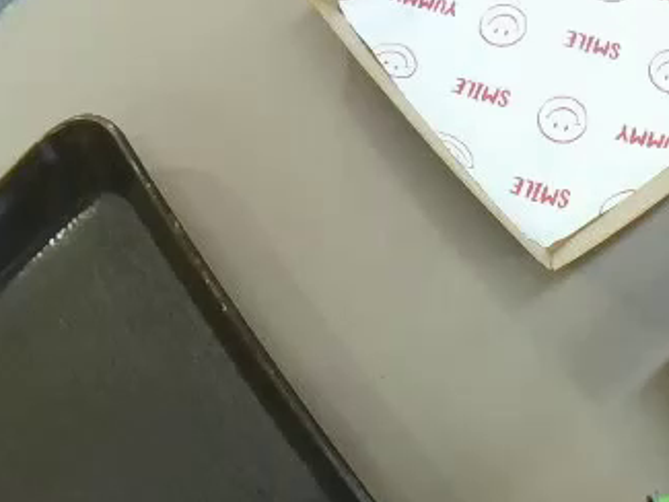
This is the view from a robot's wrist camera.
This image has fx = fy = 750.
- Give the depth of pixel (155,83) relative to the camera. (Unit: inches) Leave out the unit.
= 11.7
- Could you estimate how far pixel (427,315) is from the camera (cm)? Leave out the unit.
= 24.9
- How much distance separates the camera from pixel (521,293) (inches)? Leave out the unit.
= 9.5
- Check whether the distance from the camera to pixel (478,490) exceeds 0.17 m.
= yes
